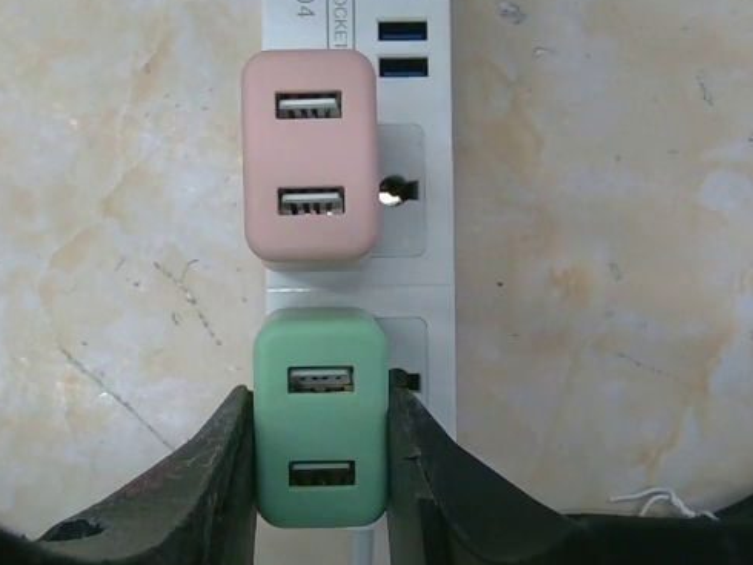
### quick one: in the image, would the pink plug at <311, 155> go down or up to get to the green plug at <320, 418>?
down

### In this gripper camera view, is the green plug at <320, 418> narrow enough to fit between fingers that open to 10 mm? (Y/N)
N

